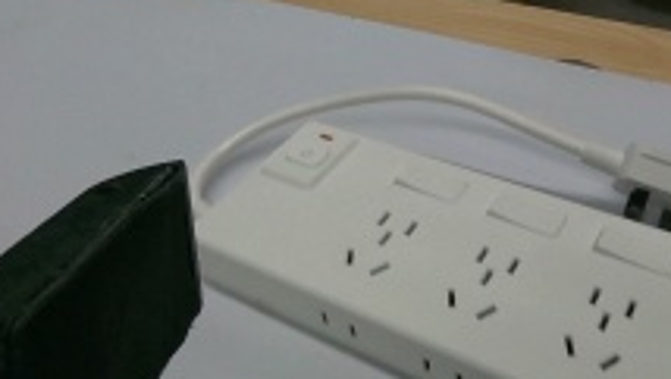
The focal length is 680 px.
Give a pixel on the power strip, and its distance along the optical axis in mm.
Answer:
(490, 308), 235 mm

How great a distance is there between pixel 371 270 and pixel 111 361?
0.601ft

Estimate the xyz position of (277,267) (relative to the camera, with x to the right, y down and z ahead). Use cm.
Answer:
(-2.0, 2.9, 26.7)

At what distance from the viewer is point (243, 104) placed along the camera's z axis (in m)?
0.398

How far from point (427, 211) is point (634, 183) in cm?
8.6

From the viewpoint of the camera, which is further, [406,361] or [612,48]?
[612,48]

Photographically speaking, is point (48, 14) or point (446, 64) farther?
point (48, 14)

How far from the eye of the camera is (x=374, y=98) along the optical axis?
1.086 feet

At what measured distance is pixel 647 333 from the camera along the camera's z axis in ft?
0.705

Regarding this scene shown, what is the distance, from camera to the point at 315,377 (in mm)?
256

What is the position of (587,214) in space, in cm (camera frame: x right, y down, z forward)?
(10.0, 1.0, 25.8)

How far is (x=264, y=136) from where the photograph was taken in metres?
0.373

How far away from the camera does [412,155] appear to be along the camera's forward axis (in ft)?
0.993

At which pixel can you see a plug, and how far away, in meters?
(656, 186), 0.258 meters

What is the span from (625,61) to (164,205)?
400 millimetres

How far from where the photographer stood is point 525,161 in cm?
32.7

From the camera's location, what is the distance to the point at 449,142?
0.347 metres

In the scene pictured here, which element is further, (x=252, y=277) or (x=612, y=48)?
(x=612, y=48)

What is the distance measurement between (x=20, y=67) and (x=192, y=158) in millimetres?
174
